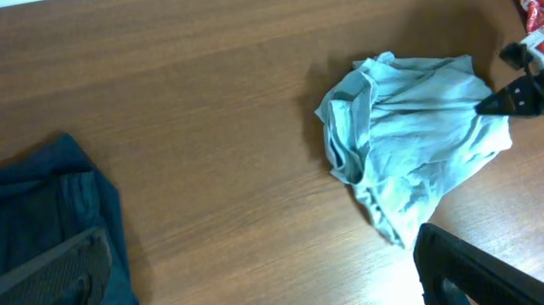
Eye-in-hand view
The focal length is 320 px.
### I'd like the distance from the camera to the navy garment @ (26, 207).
It's roughly 0.379 m from the lens.

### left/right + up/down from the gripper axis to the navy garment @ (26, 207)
You'd move 0.289 m left and 0.179 m down.

